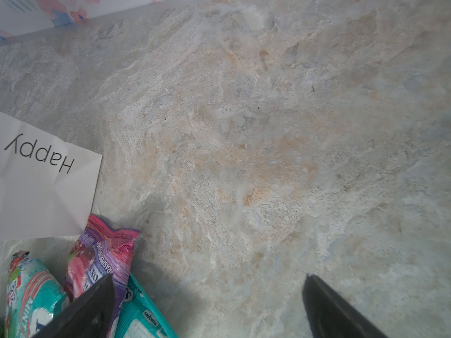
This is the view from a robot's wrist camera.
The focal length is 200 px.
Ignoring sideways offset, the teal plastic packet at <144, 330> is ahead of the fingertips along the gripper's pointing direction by 5.1 cm.
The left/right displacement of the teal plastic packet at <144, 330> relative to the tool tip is 7.2 cm left.
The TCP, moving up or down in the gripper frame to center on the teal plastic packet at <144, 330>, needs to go 13.8 cm down.
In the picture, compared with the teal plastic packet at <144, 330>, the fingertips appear higher.
